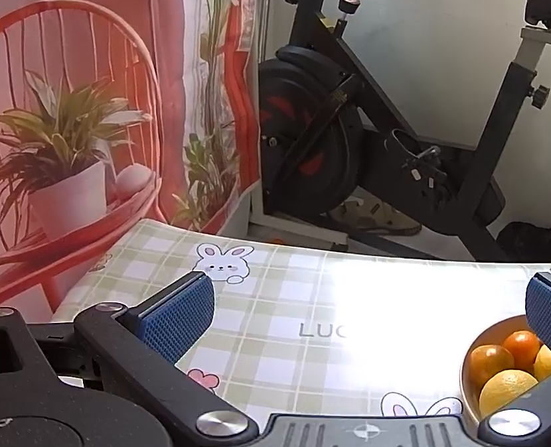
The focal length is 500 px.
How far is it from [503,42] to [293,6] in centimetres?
65.9

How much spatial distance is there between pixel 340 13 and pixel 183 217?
64.0cm

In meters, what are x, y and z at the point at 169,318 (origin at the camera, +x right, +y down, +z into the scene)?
(-0.026, 0.023, 0.119)

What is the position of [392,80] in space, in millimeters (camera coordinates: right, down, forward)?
(345, -429, 1419)

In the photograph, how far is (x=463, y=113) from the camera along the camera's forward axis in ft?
4.418

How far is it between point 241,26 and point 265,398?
93.6 centimetres

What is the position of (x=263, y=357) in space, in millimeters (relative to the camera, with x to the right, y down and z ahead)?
(-15, 129, 469)

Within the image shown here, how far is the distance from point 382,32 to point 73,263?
1101 mm

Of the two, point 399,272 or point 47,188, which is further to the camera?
point 47,188

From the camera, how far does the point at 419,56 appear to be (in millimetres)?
1338

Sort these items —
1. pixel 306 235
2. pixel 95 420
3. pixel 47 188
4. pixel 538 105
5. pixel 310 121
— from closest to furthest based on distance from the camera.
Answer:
1. pixel 95 420
2. pixel 47 188
3. pixel 538 105
4. pixel 310 121
5. pixel 306 235

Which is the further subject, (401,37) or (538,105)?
(401,37)

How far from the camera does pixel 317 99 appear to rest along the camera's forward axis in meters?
1.261

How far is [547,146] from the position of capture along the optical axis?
1257 mm

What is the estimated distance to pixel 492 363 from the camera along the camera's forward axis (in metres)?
0.390

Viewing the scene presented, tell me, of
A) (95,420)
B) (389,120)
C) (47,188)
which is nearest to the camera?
(95,420)

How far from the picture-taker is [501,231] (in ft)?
4.237

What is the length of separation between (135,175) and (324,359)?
1.507 ft

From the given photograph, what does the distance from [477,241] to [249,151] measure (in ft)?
2.043

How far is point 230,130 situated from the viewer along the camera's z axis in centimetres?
117.8

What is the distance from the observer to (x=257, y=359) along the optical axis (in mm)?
465

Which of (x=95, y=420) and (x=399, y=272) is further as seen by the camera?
(x=399, y=272)

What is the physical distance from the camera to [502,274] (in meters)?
0.550
